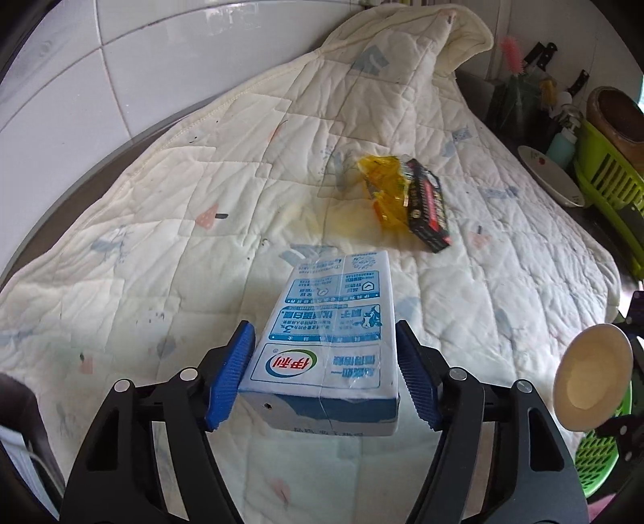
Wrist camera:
Prompt: What depth does the camera see the quilt at (x=201, y=225) at?
Response: 8.9 in.

Prompt: What depth would a depth sensor at the camera report for the spot at (x=157, y=171)?
Response: 6.8 in.

Prompt: How far do you reckon the spot at (x=184, y=142) is from the spot at (x=379, y=215)?
Response: 7.7 in.

Prompt: Looking at this photo, what's the depth of the spot at (x=347, y=371)?
Response: 3.3 in.

Prompt: How far away does the spot at (x=271, y=178) sit from the point where this was shot?
Response: 9.8 in.

Prompt: Please determine how far apart the quilt at (x=201, y=225) and the milk carton at (x=326, y=346) are.
Response: 7.6 in.

Prompt: Report the depth value at the milk carton at (x=326, y=346).
Response: 3.8 in.

